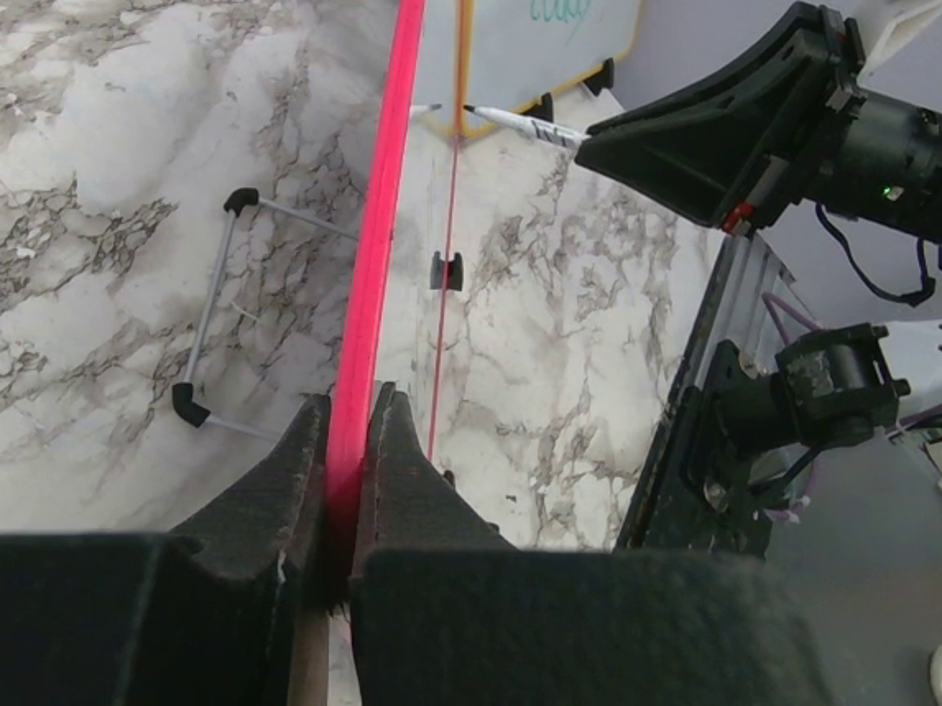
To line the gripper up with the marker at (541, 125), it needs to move 4 inches to the right.
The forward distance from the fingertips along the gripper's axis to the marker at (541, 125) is 10 inches.
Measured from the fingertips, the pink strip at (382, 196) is 2 inches away.
